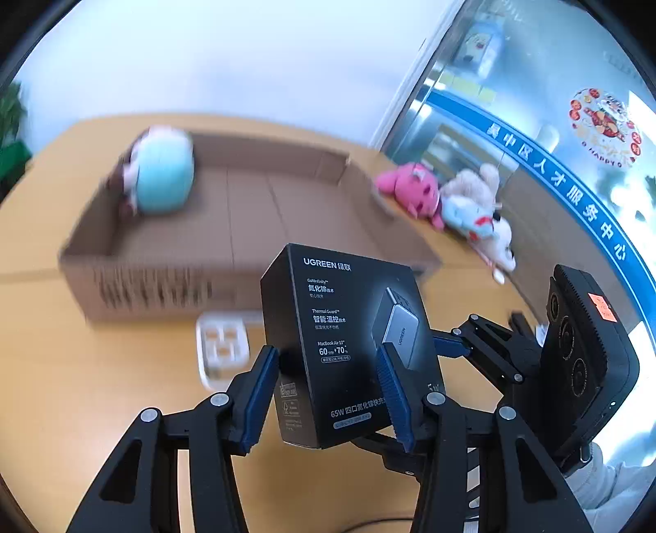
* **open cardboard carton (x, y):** (144, 283)
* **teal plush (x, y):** (164, 172)
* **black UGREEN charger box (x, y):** (345, 328)
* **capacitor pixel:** no capacitor in view
